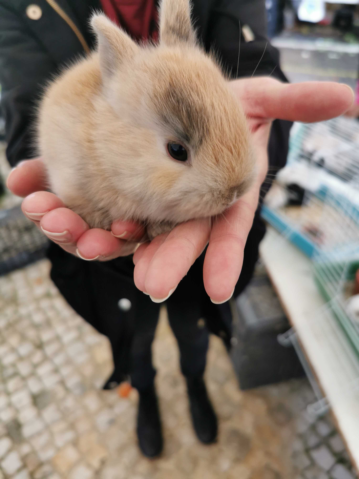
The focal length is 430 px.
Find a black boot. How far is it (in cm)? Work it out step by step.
Location: (149, 423)
Endpoints: (147, 388), (151, 457)
Size in the image = √((151 − 147)² + (457 − 388)²) = 69 px
True size ≈ 26.0 cm
Depth = focal length × true size ÷ size in the image = 430 × 26.0 ÷ 69 = 162.0 cm
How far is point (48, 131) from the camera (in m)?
1.012
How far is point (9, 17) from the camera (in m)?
1.138
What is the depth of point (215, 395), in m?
1.785
